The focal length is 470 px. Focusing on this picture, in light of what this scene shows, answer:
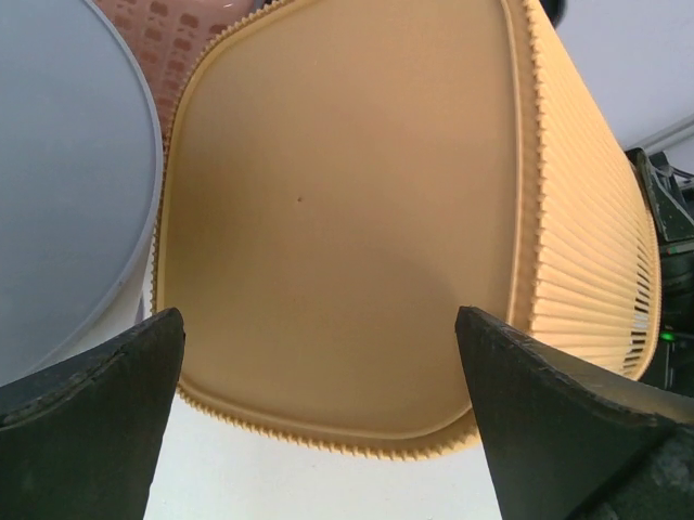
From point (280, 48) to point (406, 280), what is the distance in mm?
125

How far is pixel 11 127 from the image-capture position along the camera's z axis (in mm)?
147

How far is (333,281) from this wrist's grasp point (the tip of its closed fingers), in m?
0.032

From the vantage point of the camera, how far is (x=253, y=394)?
0.191 m

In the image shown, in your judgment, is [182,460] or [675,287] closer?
[182,460]

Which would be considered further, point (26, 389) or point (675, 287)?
point (675, 287)

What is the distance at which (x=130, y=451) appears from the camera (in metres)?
0.106

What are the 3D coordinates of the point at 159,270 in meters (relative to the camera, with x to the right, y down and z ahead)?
(-0.093, 0.005, 0.227)

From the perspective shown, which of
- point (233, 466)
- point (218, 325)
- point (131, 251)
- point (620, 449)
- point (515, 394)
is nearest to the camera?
point (620, 449)

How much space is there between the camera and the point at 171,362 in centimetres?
13.5

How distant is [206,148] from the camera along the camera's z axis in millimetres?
225

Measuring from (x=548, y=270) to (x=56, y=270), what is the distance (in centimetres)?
15.5

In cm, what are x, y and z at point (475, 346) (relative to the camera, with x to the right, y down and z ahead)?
(3.6, 2.4, 13.4)

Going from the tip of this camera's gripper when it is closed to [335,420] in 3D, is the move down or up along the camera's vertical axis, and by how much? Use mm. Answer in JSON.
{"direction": "down", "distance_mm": 41}

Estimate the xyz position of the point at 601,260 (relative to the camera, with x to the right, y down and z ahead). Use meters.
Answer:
(0.113, 0.000, 0.212)

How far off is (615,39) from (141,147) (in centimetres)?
77.3

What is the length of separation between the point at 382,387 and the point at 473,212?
6.8 centimetres

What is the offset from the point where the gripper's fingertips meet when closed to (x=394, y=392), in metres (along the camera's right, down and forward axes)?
(0.025, 0.028, 0.013)

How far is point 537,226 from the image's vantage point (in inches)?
5.88

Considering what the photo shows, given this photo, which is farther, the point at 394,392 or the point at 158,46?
the point at 158,46

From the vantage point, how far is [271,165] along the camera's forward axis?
202 millimetres

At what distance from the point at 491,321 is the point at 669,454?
0.228 ft

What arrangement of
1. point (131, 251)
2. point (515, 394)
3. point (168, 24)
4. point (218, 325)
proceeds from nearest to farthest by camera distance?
point (515, 394) → point (131, 251) → point (218, 325) → point (168, 24)

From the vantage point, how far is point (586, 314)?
19.4 centimetres

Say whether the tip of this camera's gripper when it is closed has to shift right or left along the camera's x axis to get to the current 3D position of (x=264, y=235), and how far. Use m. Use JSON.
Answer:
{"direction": "left", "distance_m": 0.027}

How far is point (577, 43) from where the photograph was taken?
2.336ft

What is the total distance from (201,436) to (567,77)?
0.369m
